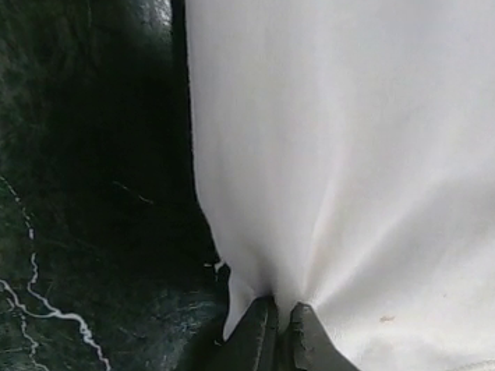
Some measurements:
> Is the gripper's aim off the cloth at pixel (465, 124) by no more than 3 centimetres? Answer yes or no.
No.
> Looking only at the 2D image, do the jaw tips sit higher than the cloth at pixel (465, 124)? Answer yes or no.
No.
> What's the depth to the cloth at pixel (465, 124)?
14.5 centimetres.
